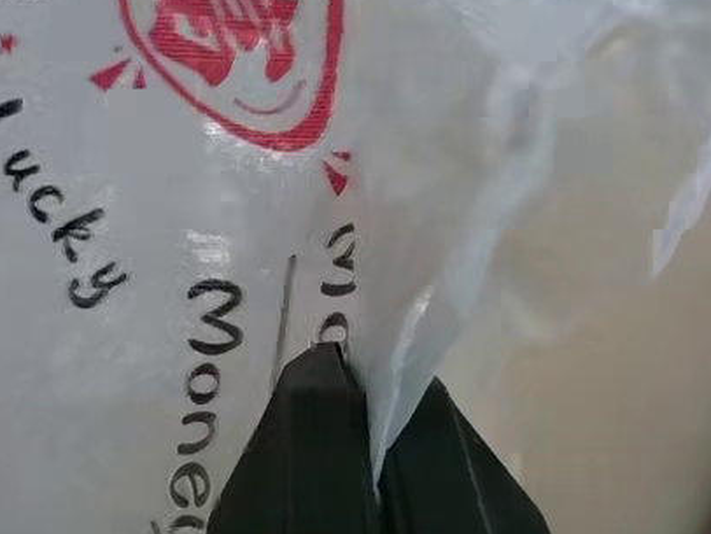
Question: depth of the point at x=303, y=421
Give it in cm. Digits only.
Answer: 6.9

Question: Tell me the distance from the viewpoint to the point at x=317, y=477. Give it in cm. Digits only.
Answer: 6.5

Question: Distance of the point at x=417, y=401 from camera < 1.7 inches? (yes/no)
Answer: No.

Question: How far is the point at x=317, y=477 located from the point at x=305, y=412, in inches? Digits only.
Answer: 0.3

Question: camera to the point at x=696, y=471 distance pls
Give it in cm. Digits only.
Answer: 22.2

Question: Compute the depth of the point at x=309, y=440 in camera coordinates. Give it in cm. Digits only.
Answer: 6.7

